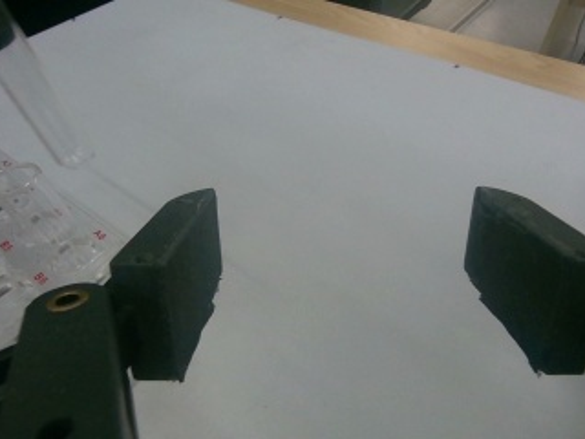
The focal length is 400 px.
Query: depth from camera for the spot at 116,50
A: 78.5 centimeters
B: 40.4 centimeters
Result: B
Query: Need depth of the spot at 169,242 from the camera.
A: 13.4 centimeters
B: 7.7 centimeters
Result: B
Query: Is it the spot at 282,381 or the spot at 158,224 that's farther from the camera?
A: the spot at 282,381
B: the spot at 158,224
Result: A
